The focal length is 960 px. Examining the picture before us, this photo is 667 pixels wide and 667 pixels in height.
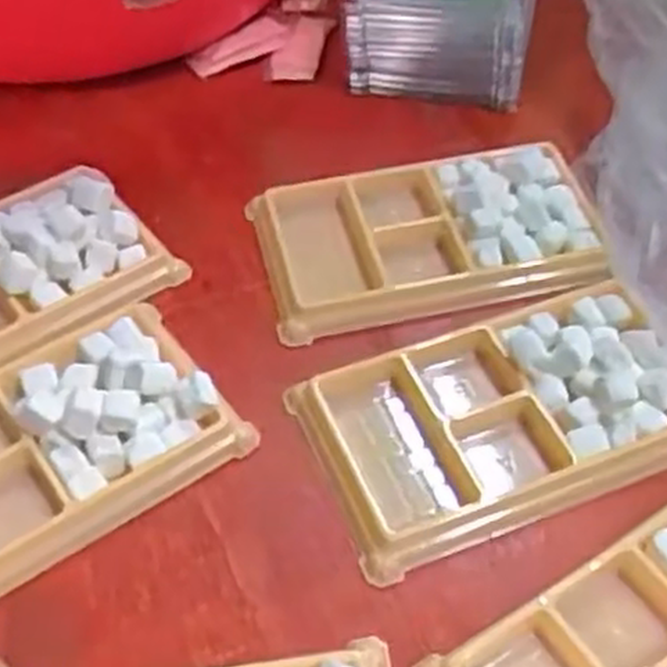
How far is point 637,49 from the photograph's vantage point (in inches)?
15.06

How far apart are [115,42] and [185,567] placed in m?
0.245

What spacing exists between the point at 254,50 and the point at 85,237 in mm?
143

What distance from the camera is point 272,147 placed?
0.427 m

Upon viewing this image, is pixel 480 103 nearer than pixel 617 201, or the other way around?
pixel 617 201

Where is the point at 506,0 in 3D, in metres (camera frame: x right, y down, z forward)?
(0.073, -0.139, 0.399)

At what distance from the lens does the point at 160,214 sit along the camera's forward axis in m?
0.401

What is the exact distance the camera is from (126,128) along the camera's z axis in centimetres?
44.3

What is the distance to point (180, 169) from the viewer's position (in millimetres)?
423

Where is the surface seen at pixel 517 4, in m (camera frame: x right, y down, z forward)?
(0.076, -0.136, 0.394)

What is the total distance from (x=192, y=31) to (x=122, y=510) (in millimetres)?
234

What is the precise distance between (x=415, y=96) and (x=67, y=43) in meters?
0.156

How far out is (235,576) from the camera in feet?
0.972

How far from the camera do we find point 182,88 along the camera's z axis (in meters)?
0.452

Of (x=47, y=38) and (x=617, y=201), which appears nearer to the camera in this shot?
(x=617, y=201)

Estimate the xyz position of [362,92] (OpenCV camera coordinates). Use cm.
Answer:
(1.3, -11.1, 43.9)

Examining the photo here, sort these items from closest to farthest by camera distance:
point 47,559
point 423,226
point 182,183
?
point 47,559, point 423,226, point 182,183

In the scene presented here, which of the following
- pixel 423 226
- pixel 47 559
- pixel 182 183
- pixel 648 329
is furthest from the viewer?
pixel 182 183

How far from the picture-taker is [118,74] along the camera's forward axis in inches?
17.65

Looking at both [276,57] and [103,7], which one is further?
[276,57]

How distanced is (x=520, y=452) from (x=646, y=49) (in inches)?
6.90

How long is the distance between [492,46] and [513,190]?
6.8 centimetres

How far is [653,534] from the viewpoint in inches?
11.10
